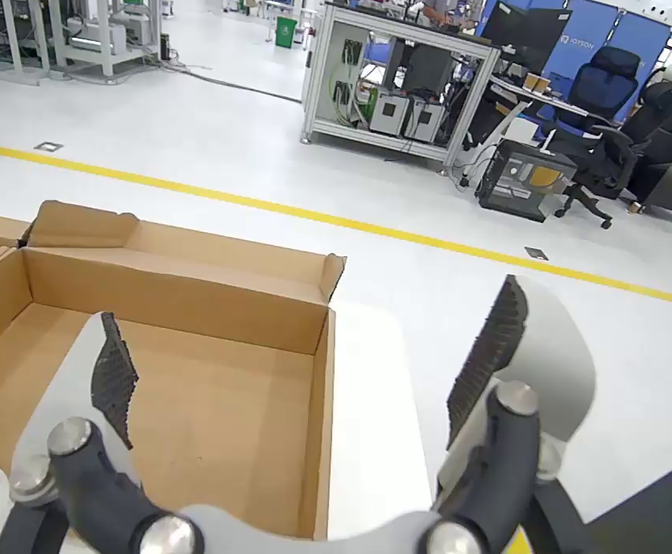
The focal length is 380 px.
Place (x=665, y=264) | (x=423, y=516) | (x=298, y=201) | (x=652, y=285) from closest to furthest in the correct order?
(x=423, y=516)
(x=298, y=201)
(x=652, y=285)
(x=665, y=264)

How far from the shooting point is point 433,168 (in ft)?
10.38

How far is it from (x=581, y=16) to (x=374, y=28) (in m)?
2.89

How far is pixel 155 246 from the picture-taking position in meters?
0.56

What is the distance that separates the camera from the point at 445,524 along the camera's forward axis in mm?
59

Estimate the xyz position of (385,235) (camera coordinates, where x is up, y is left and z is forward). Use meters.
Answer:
(0.223, -0.242, 2.134)

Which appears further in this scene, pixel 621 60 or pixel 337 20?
pixel 621 60

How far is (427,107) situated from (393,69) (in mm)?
396

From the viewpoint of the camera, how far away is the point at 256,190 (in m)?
2.21

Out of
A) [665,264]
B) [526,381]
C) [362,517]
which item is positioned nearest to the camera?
[526,381]

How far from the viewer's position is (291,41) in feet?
19.15

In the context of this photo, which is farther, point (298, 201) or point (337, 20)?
point (337, 20)

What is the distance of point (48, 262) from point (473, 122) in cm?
329.8

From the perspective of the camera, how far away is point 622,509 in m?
0.74

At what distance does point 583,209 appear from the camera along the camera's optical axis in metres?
3.26

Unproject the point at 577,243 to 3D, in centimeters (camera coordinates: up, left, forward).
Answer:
(22.7, -164.6, 266.2)

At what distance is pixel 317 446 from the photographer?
269 mm

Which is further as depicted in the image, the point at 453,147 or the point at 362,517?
the point at 453,147

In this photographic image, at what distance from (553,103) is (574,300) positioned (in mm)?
1431

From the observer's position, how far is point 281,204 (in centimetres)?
215.8

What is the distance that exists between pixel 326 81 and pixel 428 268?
1.78m

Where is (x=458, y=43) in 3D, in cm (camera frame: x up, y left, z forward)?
(163.0, -83.7, 269.3)

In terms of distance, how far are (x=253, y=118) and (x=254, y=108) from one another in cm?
26.9
